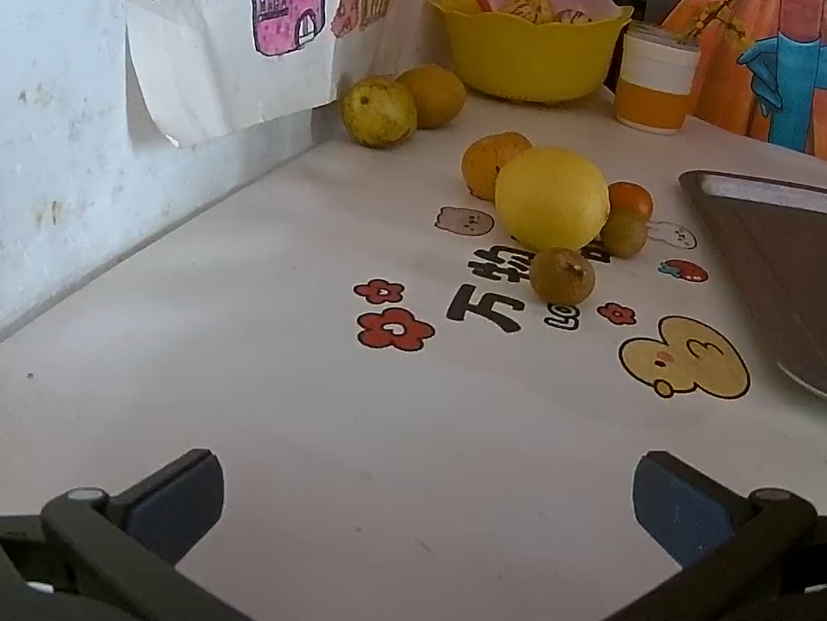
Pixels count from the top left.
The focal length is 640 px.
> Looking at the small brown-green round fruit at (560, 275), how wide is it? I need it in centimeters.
2.9 centimeters or so.
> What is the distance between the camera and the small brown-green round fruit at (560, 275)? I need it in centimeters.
Its depth is about 27.9 centimeters.
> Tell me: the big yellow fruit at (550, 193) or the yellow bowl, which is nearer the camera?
The closer one is the big yellow fruit.
